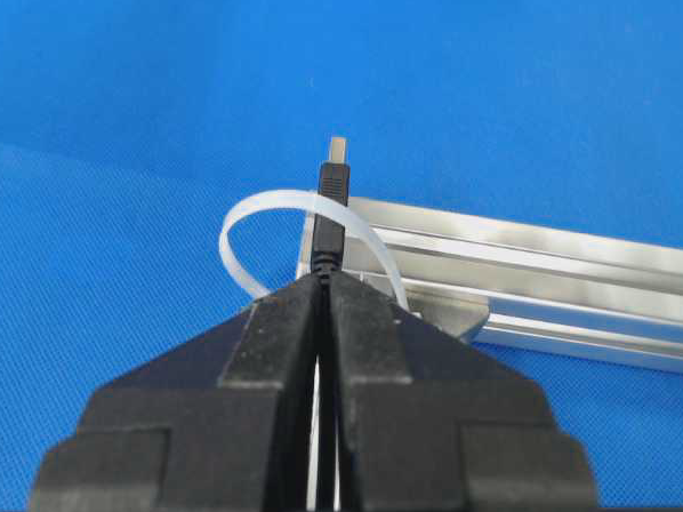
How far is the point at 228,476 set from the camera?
0.077 metres

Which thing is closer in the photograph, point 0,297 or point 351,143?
point 0,297

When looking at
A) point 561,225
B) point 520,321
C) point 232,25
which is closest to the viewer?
point 520,321

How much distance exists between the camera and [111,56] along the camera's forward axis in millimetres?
282

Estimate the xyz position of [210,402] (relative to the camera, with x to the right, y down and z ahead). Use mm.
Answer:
(-16, 18, 88)

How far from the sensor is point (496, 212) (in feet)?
0.844

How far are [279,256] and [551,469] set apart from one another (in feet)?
0.542

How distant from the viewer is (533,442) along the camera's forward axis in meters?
0.079

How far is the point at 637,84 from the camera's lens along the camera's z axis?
0.302 m

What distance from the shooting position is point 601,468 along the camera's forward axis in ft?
0.697

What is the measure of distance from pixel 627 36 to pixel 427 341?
0.855ft

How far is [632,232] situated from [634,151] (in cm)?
3.9

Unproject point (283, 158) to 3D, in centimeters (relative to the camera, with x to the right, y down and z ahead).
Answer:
(-2.0, -3.4, 26.1)

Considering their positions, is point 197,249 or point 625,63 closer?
point 197,249

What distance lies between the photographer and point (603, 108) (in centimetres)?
29.2

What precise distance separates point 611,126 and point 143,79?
0.178 m

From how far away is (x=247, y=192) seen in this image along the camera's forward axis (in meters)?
0.251

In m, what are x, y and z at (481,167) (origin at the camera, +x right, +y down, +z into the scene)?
(0.050, -0.032, 0.268)

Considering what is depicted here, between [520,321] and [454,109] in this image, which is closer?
[520,321]

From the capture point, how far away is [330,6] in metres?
0.311

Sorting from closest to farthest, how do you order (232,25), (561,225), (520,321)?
1. (520,321)
2. (561,225)
3. (232,25)

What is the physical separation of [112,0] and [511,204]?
7.06 inches

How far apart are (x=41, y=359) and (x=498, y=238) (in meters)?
0.136
